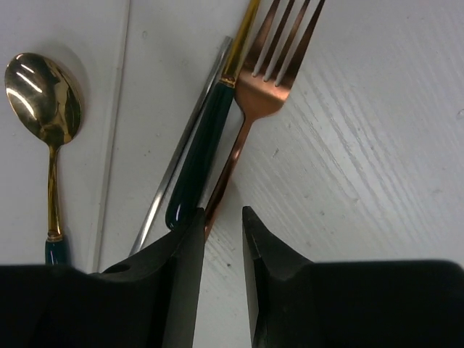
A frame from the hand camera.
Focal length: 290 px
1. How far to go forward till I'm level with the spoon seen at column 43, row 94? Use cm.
4.4
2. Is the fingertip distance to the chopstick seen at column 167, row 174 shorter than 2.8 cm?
Nope.
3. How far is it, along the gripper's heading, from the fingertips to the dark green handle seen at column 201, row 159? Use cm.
2.3
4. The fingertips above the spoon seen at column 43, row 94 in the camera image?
Nope.
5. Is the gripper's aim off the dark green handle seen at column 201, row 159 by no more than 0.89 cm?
Nope.
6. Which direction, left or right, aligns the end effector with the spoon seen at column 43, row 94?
left
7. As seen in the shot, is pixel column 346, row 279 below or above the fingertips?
Below.
